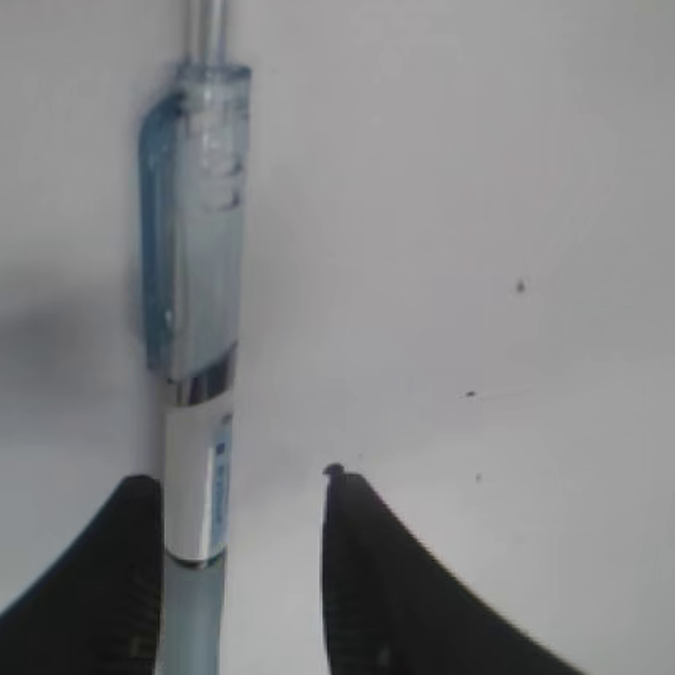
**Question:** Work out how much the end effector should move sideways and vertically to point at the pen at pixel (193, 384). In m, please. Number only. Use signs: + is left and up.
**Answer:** (0.008, 0.020)

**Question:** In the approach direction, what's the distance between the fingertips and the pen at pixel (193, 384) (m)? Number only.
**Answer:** 0.011

